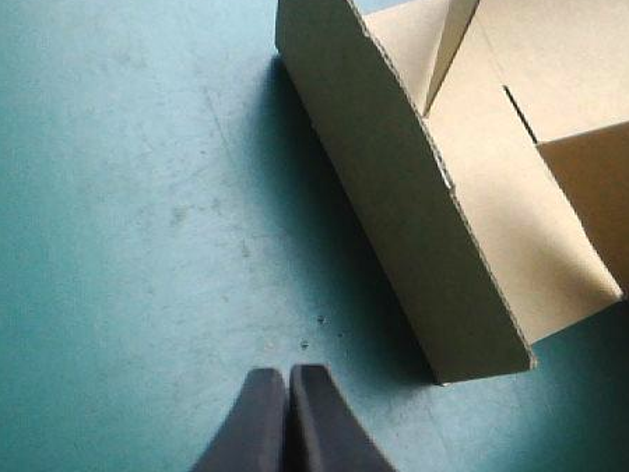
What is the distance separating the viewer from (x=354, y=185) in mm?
312

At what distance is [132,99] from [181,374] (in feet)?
0.42

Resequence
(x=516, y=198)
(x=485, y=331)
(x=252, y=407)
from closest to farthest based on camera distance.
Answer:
(x=252, y=407) → (x=485, y=331) → (x=516, y=198)

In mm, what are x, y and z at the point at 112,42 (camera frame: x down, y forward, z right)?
(-92, 324, -95)

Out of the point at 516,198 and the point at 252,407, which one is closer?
the point at 252,407

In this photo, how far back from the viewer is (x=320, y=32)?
28.1 centimetres

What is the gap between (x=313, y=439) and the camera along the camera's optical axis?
91 mm

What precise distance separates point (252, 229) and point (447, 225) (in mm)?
101

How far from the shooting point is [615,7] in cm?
40.2

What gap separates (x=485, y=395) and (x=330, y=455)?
242mm

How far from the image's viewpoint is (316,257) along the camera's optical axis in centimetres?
31.3

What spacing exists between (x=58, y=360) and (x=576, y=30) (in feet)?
1.04

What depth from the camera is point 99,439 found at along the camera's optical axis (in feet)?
0.87

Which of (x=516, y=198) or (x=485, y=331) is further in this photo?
(x=516, y=198)

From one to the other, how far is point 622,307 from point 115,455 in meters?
0.24

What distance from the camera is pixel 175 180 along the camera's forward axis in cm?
30.8

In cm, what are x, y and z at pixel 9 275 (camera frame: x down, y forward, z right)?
(1.6, 27.6, -12.4)

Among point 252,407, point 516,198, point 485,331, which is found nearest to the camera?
point 252,407

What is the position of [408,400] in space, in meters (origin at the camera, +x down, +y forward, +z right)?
(0.071, 0.302, 0.041)

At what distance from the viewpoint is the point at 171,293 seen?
29.1 cm

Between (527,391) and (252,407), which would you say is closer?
(252,407)

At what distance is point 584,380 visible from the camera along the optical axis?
328mm

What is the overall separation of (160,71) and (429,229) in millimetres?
154
